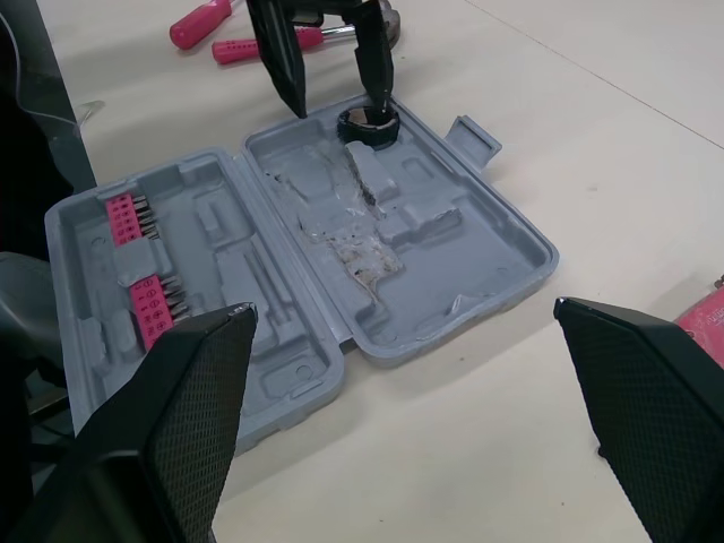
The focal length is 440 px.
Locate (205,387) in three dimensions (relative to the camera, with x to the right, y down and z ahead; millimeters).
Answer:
(-26, 19, 72)

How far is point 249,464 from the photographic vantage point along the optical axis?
199mm

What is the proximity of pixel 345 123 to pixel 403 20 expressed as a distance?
0.20 m

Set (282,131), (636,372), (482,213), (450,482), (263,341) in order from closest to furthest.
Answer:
(636,372)
(450,482)
(263,341)
(482,213)
(282,131)

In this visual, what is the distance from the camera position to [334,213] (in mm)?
284

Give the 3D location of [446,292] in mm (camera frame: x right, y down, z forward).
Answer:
(44, 13, 241)

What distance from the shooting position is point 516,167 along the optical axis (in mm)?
310

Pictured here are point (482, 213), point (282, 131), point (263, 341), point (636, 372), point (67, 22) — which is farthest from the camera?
point (67, 22)

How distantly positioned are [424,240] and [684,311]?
13.9cm

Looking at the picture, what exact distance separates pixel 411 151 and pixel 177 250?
16.6 centimetres

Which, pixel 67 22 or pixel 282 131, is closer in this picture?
pixel 282 131

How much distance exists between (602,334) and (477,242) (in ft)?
0.59

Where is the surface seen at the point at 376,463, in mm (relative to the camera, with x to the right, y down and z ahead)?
(5, 86, 197)

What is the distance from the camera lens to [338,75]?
390mm

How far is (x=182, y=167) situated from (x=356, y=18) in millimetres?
155

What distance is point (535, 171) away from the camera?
306 mm

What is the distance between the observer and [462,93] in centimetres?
36.5

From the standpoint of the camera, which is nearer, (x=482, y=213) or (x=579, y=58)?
(x=482, y=213)

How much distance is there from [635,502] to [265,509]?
15.6cm

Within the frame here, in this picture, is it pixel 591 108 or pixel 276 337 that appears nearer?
pixel 276 337

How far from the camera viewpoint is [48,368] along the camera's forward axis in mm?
354

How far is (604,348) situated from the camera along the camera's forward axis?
0.08 metres

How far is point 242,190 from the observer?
0.948ft
